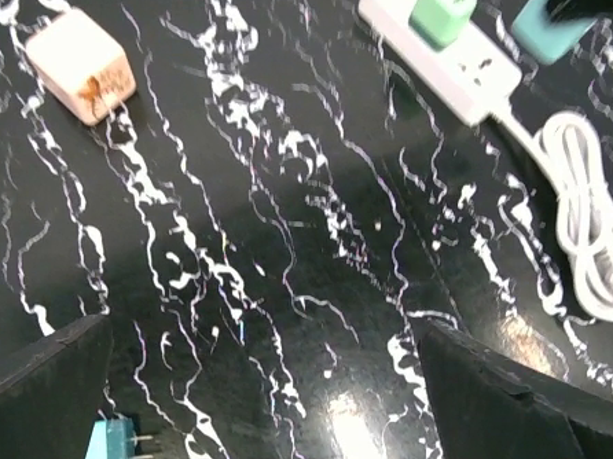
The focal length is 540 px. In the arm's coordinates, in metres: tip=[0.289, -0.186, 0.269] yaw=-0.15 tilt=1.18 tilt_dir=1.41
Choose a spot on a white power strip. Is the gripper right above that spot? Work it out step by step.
White power strip: pixel (473, 76)
Where the gripper would land: (258, 401)
Offset right in the picture ≈ 0.173 m
Offset up in the picture ≈ 0.261 m
Picture right, in the arm's axes = (cos(yaw), sin(yaw)) = (cos(-0.15), sin(-0.15)) = (0.989, -0.149)
Picture up, in the arm's axes = (-sin(yaw), cos(yaw)) = (0.149, 0.989)
Move = offset right · picture right + offset up · picture up = 0.173 · (0.989, -0.149) + 0.261 · (0.149, 0.989) = (0.210, 0.232) m
Target = tip + move = (0.289, -0.186) + (0.210, 0.232) = (0.499, 0.046) m
Length of the move = √(0.210² + 0.232²) = 0.313 m
Lined up (within 0.02 m)? 0.313 ≥ 0.02, so no
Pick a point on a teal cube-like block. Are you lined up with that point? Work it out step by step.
Teal cube-like block: pixel (443, 11)
Where the gripper would land: (258, 401)
Offset right in the picture ≈ 0.136 m
Offset up in the picture ≈ 0.289 m
Picture right, in the arm's axes = (cos(yaw), sin(yaw)) = (cos(-0.15), sin(-0.15)) = (0.989, -0.149)
Picture up, in the arm's axes = (-sin(yaw), cos(yaw)) = (0.149, 0.989)
Move = offset right · picture right + offset up · picture up = 0.136 · (0.989, -0.149) + 0.289 · (0.149, 0.989) = (0.178, 0.266) m
Target = tip + move = (0.289, -0.186) + (0.178, 0.266) = (0.467, 0.080) m
Length of the move = √(0.178² + 0.266²) = 0.320 m
Lined up (within 0.02 m)? 0.320 ≥ 0.02, so no
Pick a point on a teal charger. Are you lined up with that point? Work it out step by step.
Teal charger: pixel (547, 39)
Where the gripper would land: (258, 401)
Offset right in the picture ≈ 0.192 m
Offset up in the picture ≈ 0.234 m
Picture right, in the arm's axes = (cos(yaw), sin(yaw)) = (cos(-0.15), sin(-0.15)) = (0.989, -0.149)
Picture up, in the arm's axes = (-sin(yaw), cos(yaw)) = (0.149, 0.989)
Move = offset right · picture right + offset up · picture up = 0.192 · (0.989, -0.149) + 0.234 · (0.149, 0.989) = (0.225, 0.203) m
Target = tip + move = (0.289, -0.186) + (0.225, 0.203) = (0.514, 0.017) m
Length of the move = √(0.225² + 0.203²) = 0.303 m
Lined up (within 0.02 m)? 0.303 ≥ 0.02, so no
